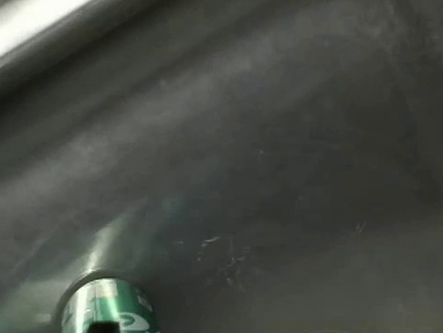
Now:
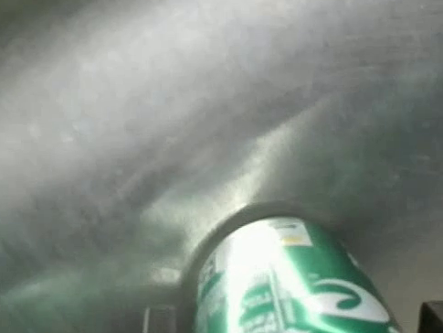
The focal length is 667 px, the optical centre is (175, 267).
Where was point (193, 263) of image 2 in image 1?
[58, 309]
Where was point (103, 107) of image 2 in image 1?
[0, 226]
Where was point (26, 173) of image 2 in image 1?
out of view
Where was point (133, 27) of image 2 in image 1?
[13, 184]
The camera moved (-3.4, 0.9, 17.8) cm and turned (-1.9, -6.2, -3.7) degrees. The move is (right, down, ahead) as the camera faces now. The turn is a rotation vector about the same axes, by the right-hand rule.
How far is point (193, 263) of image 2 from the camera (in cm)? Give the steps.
Match in image 1: (58, 309)
Lens distortion: small
With the camera's turn undone = (58, 309) rotated by (1.9, 6.2, 3.7) degrees = (130, 281)
Parallax in x = 130 - 193 = -63 px
Pixels from centre = 130 - 175 = -45 px
Depth = (focal length * move right - pixels from centre * move ahead) / parallax = (667 * (-3.4) - (-45) * 17.8) / (-63) = (-2267.8 - (-801)) / (-63) = -1466.8 / (-63) = 23.3 cm
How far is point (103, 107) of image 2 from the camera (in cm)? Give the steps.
Match in image 1: (0, 226)
Lens distortion: small
With the camera's turn undone = (0, 226) rotated by (1.9, 6.2, 3.7) degrees = (79, 196)
Parallax in y = 196 - 107 = 89 px
Pixels from centre = 196 - 267 = -71 px
Depth = (focal length * move down - pixels from centre * move ahead) / parallax = (667 * 0.9 - (-71) * 17.8) / 89 = (600.3 - (-1263.8)) / 89 = 1864.1 / 89 = 20.9 cm
